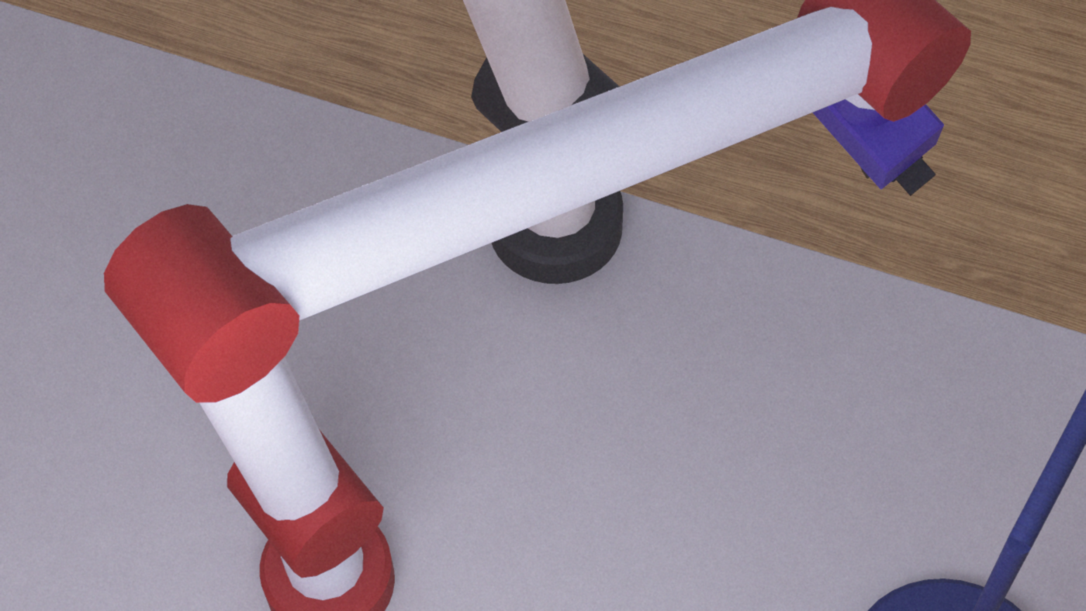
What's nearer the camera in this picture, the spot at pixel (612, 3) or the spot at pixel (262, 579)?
the spot at pixel (262, 579)
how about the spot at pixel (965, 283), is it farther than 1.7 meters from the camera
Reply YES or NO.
YES
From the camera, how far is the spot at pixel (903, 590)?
approx. 1.26 meters
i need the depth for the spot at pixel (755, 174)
approx. 2.31 meters
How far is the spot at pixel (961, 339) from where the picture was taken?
approx. 1.37 meters
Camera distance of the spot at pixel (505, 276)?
approx. 1.40 meters
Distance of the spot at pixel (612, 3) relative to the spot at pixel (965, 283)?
approx. 0.59 meters
